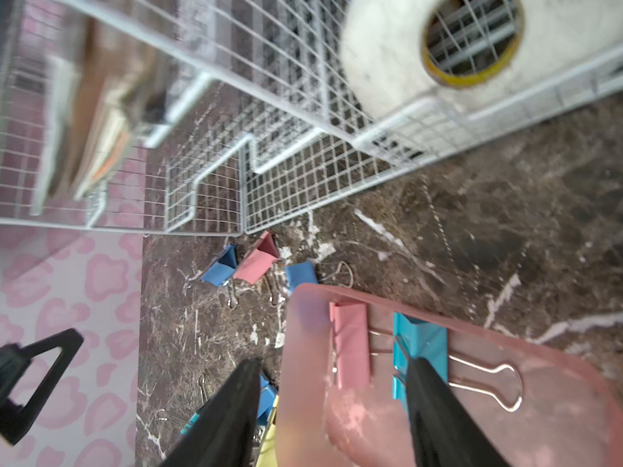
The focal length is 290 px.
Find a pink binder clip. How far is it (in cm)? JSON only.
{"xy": [350, 346], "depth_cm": 20.3}
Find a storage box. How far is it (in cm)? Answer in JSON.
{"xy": [545, 400], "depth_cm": 14.3}
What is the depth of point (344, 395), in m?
0.224
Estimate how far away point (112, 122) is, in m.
0.136
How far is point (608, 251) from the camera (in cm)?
13.3
